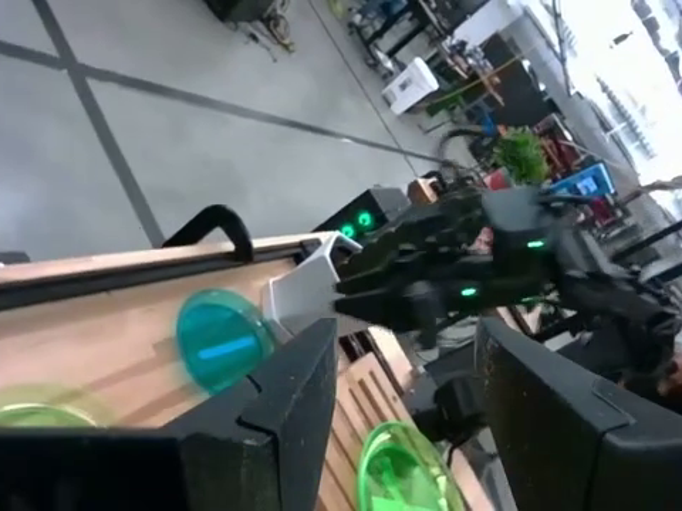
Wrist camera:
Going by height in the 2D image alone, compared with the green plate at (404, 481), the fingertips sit higher.
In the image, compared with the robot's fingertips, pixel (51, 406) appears lower.
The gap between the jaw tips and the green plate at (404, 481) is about 0.379 m.
